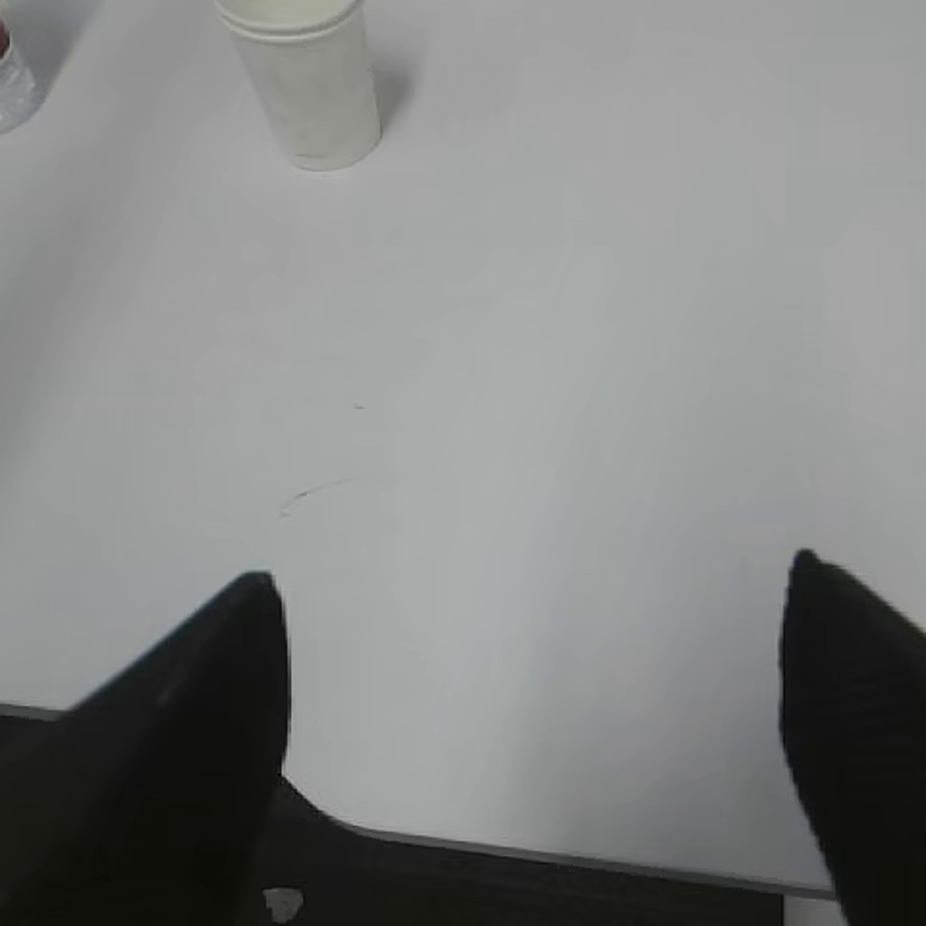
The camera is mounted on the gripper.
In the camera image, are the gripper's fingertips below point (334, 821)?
no
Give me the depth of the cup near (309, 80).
0.438m
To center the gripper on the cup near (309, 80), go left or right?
left
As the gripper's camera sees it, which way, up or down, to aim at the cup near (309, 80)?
up
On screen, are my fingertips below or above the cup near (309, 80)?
below
